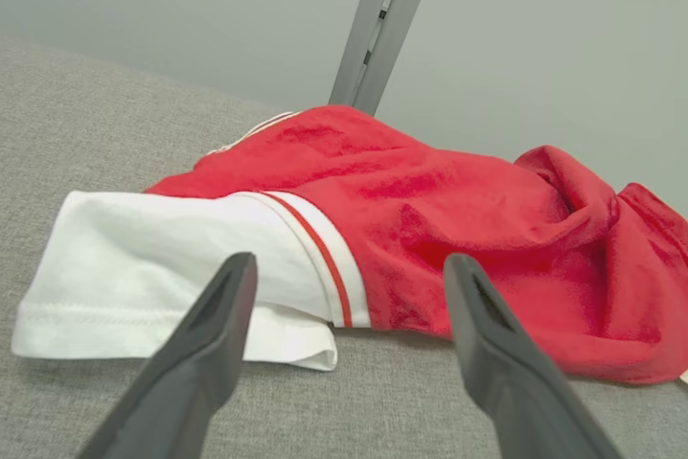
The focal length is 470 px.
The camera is 16.8 cm above the table.
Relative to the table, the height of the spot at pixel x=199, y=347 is 10.0 cm.
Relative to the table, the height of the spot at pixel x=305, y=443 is 0.0 cm.
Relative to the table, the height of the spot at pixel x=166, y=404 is 10.0 cm.
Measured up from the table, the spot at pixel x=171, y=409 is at 10.0 cm.
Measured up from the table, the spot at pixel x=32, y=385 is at 0.0 cm.
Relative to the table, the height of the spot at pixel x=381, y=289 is 3.2 cm.
